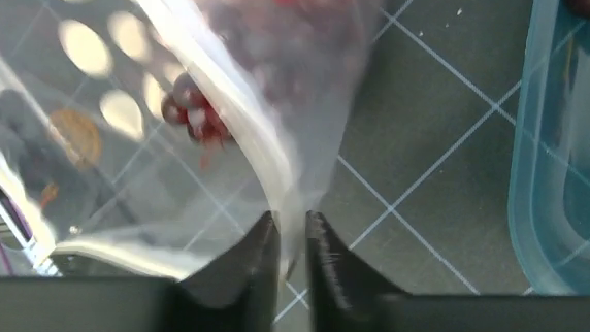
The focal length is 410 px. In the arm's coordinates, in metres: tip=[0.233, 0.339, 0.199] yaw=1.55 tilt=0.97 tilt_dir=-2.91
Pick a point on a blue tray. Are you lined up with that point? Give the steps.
Blue tray: pixel (568, 181)
Spot straight below the gripper: (371, 206)
Error right in the image ≈ 0.137 m
Error up in the image ≈ 0.019 m
Image right, in the arm's axes = (cos(yaw), sin(yaw)) = (cos(1.55), sin(1.55)) = (0.021, 1.000)
Image up, in the arm's axes = (-sin(yaw), cos(yaw)) = (-1.000, 0.021)
Move = error right × image right + error up × image up = 0.137 × (0.021, 1.000) + 0.019 × (-1.000, 0.021) = (-0.016, 0.137) m
Target = tip + move = (0.233, 0.339) + (-0.016, 0.137) = (0.217, 0.476) m
Length of the move = √((-0.016)² + 0.137²) = 0.138 m
Lined up (within 0.02 m)? 0.138 ≥ 0.02, so no
